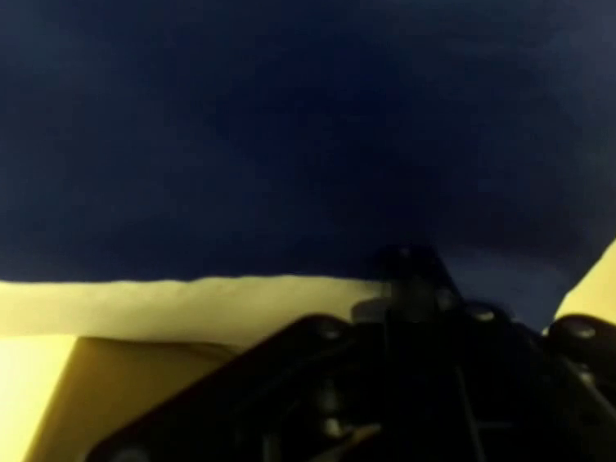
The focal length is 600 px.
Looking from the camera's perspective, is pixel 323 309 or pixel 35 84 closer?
pixel 35 84

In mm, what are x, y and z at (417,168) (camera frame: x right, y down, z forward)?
(30, -17, 165)

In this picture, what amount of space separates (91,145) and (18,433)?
0.387 ft

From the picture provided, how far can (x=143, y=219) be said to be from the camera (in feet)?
0.56

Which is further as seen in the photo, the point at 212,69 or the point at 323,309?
the point at 323,309

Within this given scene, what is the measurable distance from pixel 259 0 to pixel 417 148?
0.185 feet

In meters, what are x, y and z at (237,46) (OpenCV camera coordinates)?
(-0.017, -0.045, 0.144)

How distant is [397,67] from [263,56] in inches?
1.32

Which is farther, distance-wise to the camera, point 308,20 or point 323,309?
point 323,309

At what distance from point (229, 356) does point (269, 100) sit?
0.283ft

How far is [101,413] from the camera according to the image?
17.2 centimetres

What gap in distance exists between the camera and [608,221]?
0.18 m

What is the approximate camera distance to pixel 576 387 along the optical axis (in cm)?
9.7

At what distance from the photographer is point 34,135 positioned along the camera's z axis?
6.06 inches

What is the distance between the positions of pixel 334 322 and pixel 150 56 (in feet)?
0.26

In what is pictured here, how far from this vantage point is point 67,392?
18.2 cm

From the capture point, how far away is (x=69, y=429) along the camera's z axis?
16.9 cm

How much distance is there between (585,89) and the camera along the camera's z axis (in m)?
0.15

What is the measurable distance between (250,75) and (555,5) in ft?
0.25

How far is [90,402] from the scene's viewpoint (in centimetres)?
17.5

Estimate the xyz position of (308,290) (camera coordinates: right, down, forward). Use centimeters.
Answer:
(0.0, 1.8, 18.5)
